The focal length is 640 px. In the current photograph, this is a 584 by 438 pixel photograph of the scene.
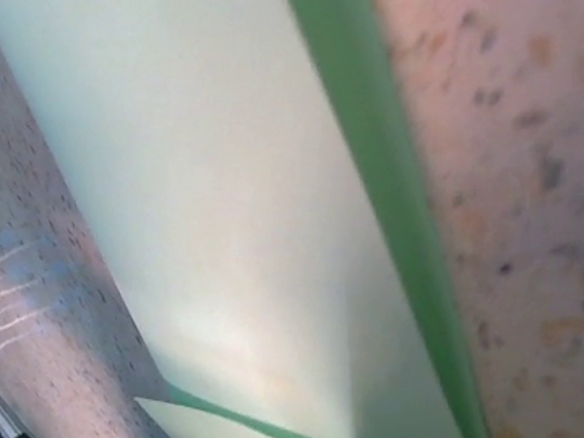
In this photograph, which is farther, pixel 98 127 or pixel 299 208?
pixel 98 127

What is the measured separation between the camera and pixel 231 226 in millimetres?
94

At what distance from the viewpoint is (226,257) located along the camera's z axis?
100 mm

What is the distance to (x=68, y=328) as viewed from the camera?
218 millimetres

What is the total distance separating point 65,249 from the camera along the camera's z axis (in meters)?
0.177

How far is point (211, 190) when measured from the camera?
95 mm

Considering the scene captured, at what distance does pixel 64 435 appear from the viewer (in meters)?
0.349

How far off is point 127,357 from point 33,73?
0.077 meters

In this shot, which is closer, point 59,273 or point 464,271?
point 464,271

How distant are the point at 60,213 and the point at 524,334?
135 mm

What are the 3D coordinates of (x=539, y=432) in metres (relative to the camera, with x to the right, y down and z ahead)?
(0.025, 0.022, 0.061)

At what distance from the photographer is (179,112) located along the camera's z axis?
9.3 cm

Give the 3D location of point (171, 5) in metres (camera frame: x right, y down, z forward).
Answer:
(-0.015, -0.027, 0.084)

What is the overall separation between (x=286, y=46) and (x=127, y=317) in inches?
4.22

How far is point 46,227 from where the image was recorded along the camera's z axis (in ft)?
0.602

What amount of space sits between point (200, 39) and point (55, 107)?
0.209 ft

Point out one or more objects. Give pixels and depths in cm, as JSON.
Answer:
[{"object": "paper", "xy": [188, 206], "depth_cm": 10.3}]

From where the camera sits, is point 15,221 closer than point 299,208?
No
